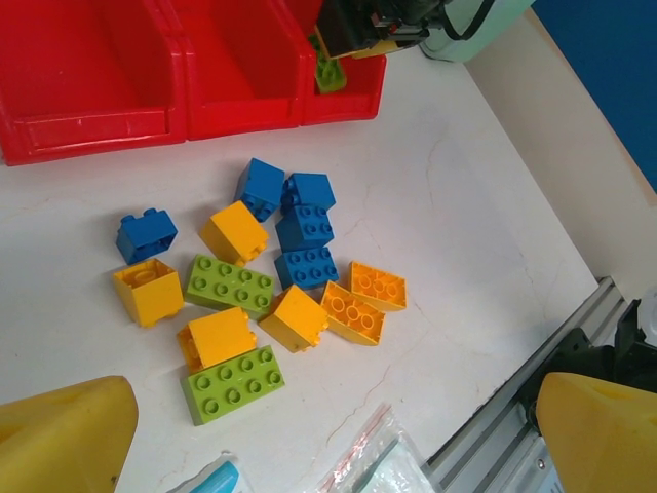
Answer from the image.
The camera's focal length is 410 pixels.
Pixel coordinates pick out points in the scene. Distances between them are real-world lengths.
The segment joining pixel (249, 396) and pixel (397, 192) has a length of 30.3 cm.
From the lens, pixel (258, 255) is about 32.7 cm away.
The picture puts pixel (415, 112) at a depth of 58.6 cm.
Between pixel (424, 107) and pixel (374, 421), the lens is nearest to pixel (374, 421).
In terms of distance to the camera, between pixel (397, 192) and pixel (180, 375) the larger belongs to pixel (397, 192).
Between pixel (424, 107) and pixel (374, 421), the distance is 46.0 cm.
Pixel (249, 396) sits 27.3 cm from the camera.
